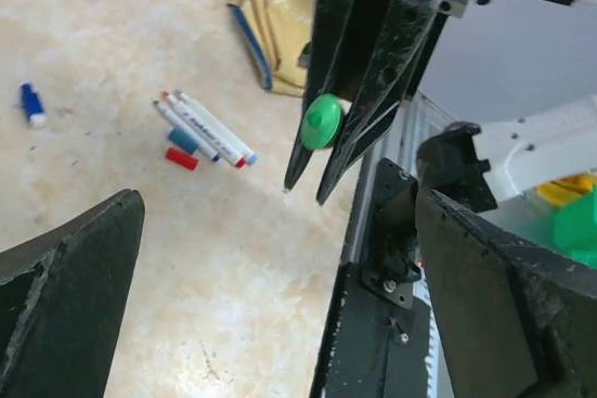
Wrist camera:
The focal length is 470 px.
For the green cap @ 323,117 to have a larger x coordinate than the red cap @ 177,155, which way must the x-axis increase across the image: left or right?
right
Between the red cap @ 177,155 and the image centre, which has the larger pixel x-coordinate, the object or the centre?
the centre
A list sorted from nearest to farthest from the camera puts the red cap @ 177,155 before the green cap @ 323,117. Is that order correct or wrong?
wrong
